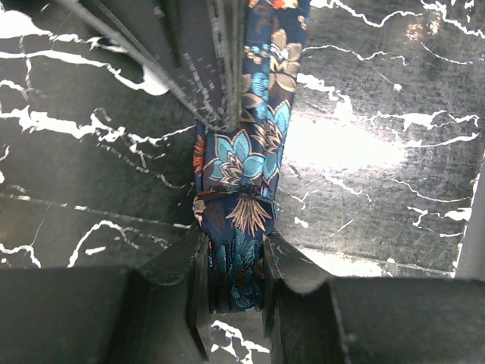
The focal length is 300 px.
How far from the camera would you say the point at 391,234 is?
16.1cm

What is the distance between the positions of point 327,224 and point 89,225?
13.0cm

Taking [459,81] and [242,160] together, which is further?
[459,81]

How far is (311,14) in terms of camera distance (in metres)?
0.149

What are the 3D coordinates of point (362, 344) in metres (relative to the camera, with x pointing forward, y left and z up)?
(0.031, -0.013, -0.017)

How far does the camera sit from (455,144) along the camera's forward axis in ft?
0.510

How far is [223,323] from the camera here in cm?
16.7

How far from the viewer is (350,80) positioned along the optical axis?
152mm

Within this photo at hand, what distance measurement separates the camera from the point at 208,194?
0.398 ft

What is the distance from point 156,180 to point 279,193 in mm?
66

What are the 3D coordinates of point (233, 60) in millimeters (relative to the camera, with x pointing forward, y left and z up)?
(114, 4, 48)

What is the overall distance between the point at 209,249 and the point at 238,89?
0.067 metres

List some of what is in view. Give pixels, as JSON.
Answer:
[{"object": "tie", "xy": [246, 155]}]

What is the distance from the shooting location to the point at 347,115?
0.505 feet

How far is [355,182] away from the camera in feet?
0.518

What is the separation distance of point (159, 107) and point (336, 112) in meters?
0.092

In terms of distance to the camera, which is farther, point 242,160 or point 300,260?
point 242,160

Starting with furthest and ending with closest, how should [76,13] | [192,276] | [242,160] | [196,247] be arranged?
1. [76,13]
2. [242,160]
3. [196,247]
4. [192,276]
